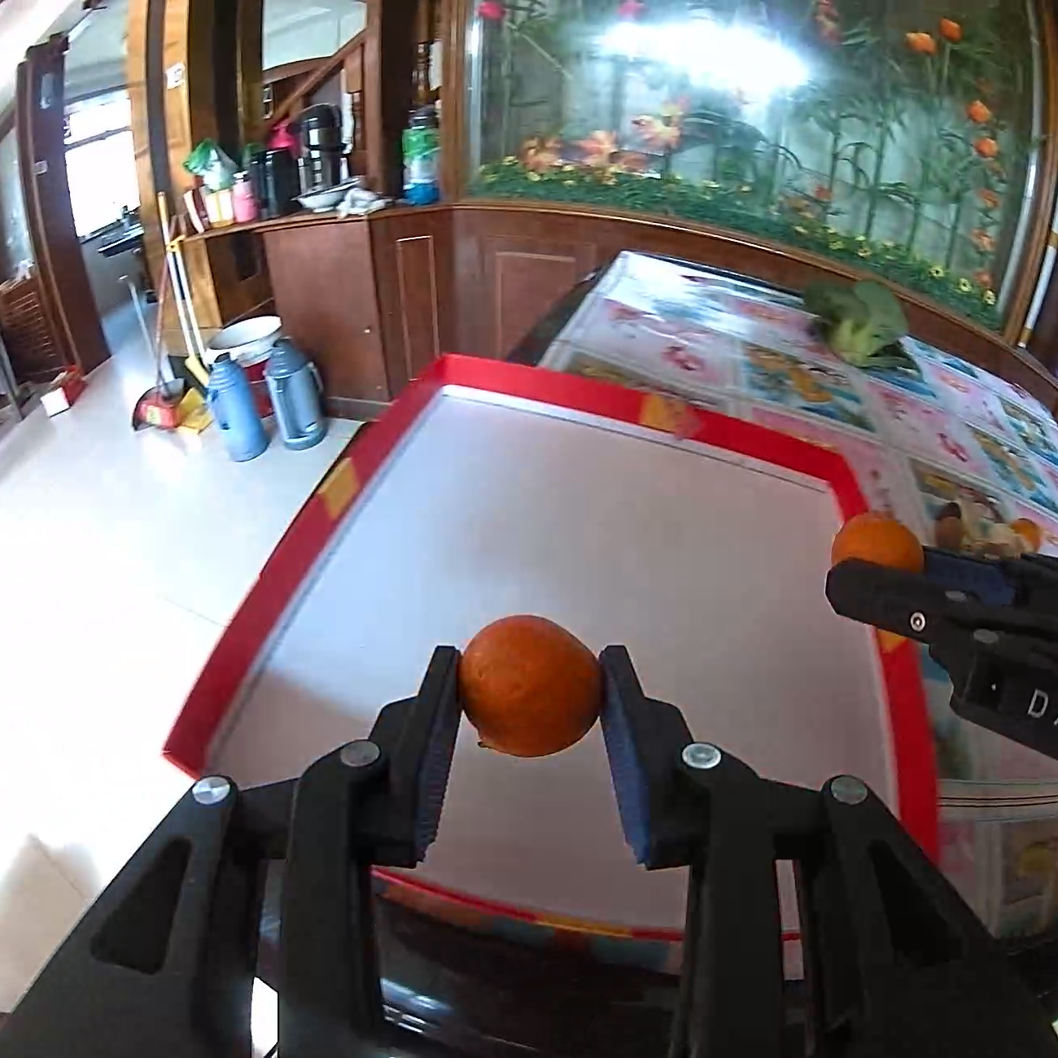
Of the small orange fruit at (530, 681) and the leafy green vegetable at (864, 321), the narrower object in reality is the small orange fruit.
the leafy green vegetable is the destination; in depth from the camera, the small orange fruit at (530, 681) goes farther
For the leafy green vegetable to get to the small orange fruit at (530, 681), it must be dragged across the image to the left.
